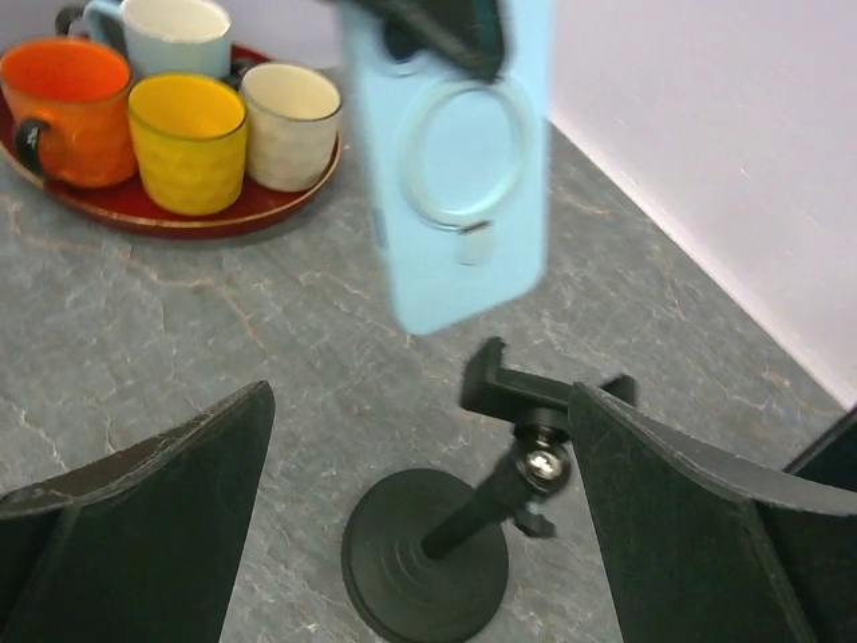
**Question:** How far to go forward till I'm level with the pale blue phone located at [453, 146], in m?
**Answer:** Approximately 0.09 m.

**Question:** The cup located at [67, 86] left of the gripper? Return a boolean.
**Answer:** true

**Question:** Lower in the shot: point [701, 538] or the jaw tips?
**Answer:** In the shot, point [701, 538] appears lower than the jaw tips.

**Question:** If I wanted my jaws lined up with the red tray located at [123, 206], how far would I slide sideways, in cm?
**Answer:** Looks like 25 cm left.

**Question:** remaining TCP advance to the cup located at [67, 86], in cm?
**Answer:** Around 34 cm forward.

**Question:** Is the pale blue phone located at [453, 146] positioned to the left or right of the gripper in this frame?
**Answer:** From what I can see, right.

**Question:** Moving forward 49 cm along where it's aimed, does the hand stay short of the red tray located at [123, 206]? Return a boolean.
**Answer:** false

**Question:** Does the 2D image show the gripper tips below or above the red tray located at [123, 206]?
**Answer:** The gripper tips appear below the red tray located at [123, 206] in the 2D image.

